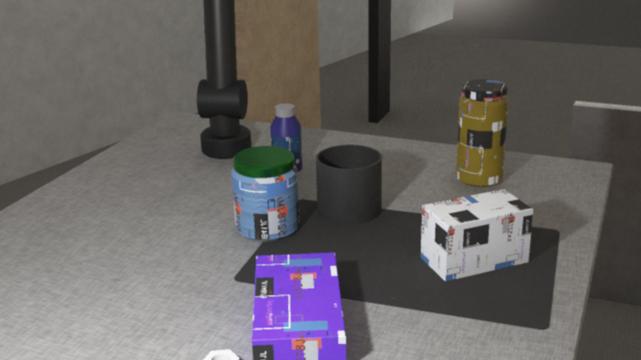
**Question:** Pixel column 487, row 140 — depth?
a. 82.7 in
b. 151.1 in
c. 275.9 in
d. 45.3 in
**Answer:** d

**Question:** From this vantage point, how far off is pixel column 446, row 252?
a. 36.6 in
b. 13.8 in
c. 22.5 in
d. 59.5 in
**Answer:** a

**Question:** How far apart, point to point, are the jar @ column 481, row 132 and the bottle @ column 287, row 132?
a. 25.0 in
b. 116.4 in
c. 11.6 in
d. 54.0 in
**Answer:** c

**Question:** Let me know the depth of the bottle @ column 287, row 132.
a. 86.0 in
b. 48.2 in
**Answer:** b

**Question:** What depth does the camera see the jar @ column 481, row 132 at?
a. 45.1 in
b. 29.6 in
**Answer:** a

